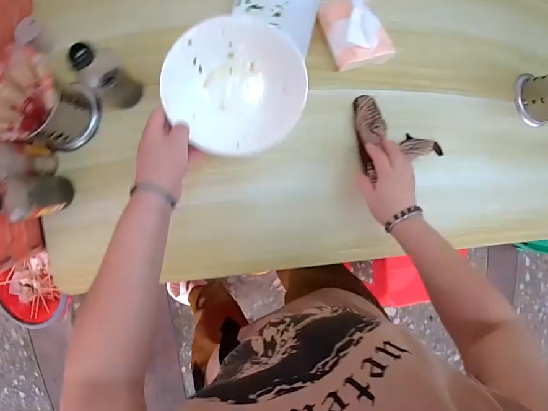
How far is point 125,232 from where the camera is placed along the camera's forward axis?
367mm

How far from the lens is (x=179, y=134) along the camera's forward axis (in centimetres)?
42.9

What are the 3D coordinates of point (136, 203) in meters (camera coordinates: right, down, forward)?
(-0.142, -0.006, 0.381)

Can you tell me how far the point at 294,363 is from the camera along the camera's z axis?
0.290 metres

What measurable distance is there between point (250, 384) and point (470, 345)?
0.249 m

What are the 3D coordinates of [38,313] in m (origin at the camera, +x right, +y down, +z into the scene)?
(-0.778, 0.325, 1.042)

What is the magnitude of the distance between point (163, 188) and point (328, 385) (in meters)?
0.257

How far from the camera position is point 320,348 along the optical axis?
0.293m

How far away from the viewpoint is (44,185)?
506 millimetres

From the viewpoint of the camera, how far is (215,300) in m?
1.190

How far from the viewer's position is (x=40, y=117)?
1.431ft

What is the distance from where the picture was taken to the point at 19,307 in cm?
99.9

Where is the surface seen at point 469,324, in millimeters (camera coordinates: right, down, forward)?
(225, 126, 377)

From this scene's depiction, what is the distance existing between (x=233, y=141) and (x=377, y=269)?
65.9 cm

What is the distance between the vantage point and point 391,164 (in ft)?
1.810
